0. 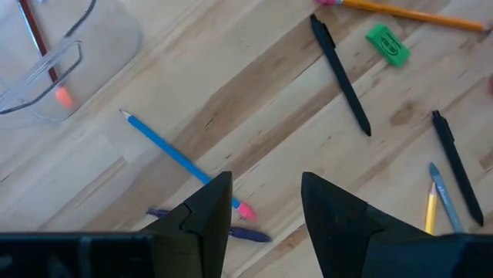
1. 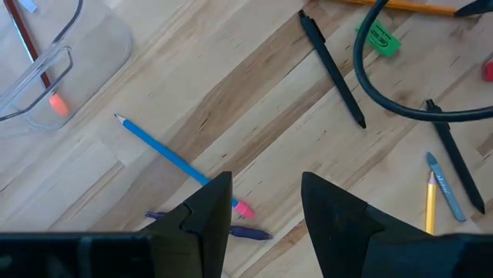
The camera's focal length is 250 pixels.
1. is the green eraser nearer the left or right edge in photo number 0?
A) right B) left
A
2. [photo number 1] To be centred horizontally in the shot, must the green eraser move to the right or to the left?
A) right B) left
B
